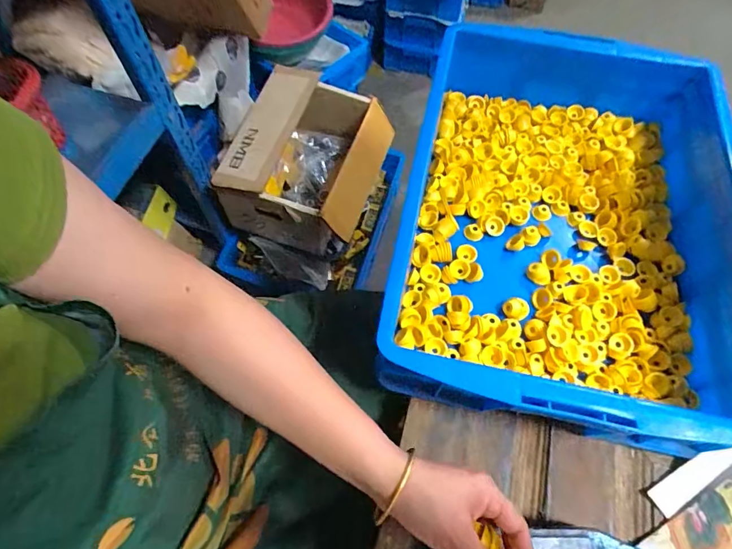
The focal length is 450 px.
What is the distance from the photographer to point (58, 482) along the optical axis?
0.237 metres

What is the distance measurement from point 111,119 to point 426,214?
20.80 inches

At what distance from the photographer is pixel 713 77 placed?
557mm

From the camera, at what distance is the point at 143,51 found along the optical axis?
2.144 feet

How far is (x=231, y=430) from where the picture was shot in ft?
1.399

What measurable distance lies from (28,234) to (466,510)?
319mm

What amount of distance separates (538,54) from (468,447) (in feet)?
1.687

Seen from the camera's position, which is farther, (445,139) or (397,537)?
(445,139)

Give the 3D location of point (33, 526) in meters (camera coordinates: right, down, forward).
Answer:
(-0.165, 0.125, 0.222)

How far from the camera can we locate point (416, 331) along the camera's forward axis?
49.6 centimetres

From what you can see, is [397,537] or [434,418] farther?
[434,418]

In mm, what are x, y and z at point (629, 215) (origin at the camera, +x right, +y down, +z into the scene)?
(335, -75, 571)

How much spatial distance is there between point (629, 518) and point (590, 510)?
38 millimetres

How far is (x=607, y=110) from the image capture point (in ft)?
2.175

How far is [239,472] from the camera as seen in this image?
1.411 ft

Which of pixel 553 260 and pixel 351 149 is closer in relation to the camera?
pixel 553 260

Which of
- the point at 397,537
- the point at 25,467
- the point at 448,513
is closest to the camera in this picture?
the point at 25,467

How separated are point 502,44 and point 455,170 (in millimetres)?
176

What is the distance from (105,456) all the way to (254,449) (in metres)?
0.184

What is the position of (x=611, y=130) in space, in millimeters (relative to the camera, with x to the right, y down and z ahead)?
(344, -202, 630)

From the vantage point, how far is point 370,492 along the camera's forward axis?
13.50 inches

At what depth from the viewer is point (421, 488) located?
32.5 cm

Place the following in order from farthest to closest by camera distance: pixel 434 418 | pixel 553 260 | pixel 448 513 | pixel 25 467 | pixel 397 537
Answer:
1. pixel 553 260
2. pixel 434 418
3. pixel 397 537
4. pixel 448 513
5. pixel 25 467
